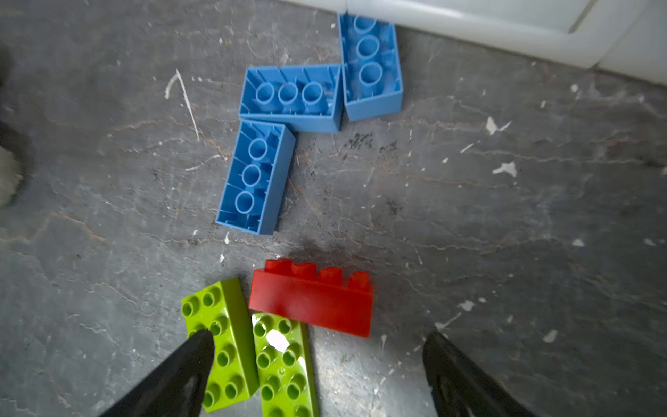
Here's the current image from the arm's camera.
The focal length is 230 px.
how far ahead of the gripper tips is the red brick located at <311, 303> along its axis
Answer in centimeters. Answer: 2
